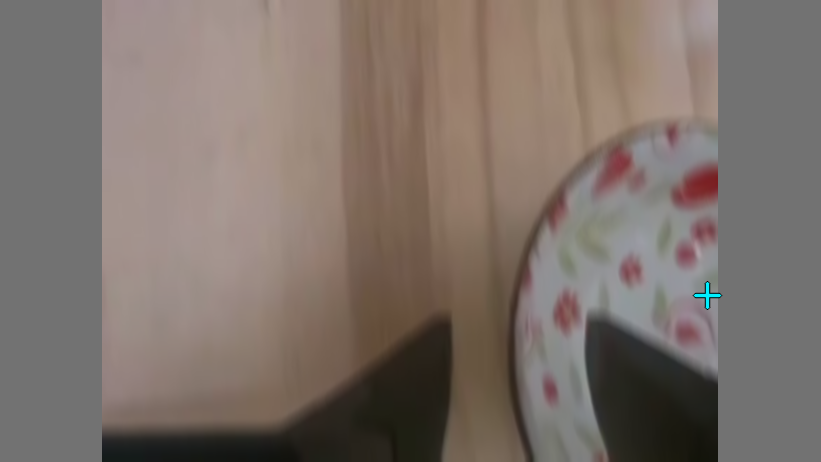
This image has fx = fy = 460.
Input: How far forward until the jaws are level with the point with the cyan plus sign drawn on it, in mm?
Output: 50 millimetres
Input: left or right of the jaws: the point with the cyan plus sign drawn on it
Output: right
